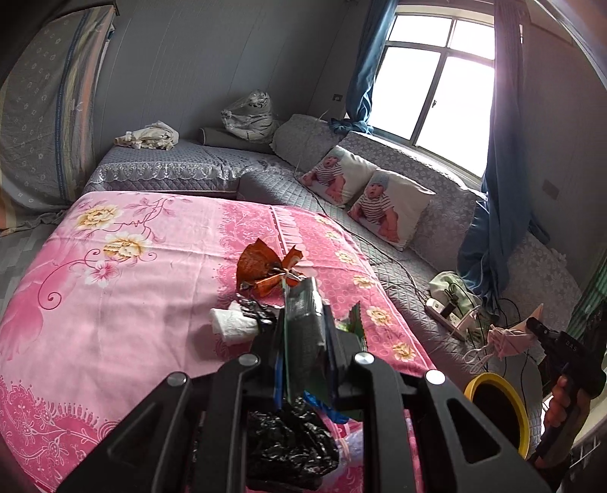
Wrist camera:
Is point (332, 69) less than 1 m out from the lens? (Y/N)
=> N
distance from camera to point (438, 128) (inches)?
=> 57.2 in
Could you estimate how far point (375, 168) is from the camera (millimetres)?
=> 1320 mm
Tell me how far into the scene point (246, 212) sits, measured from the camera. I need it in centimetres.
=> 54.3 cm
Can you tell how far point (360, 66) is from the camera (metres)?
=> 1.469 m
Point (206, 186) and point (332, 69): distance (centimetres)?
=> 202.9 cm
